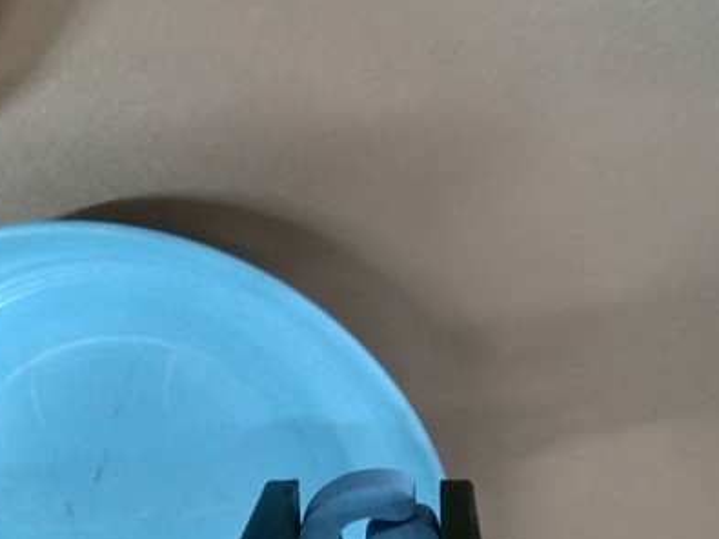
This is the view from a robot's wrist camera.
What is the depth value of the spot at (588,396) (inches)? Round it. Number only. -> 8
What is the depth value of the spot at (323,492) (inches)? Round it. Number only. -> 6
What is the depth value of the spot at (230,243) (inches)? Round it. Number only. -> 8
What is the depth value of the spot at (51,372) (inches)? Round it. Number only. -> 9
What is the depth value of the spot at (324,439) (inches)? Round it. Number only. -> 8
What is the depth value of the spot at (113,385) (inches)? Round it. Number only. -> 8
